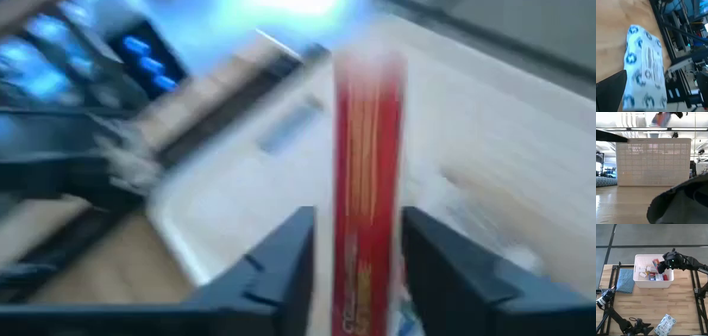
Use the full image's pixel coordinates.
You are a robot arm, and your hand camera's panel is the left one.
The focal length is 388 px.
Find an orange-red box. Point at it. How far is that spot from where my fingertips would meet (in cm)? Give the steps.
Where the fingertips would meet: pixel (369, 230), depth ≈ 10.9 cm
Orange-red box: pixel (368, 200), depth ≈ 9.1 cm
Ahead = object depth − fingertip depth = 9.1 − 10.9 = -1.8 cm
Right of the fingertips ≈ -0.2 cm
Down from the fingertips ≈ -1.0 cm
Distance = √(ahead² + right² + down²) = √((-1.8)² + (-0.2)² + (-1.0)²) = 2.1 cm
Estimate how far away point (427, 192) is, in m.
0.500
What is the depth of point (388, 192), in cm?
9.1
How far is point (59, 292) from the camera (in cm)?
56.5
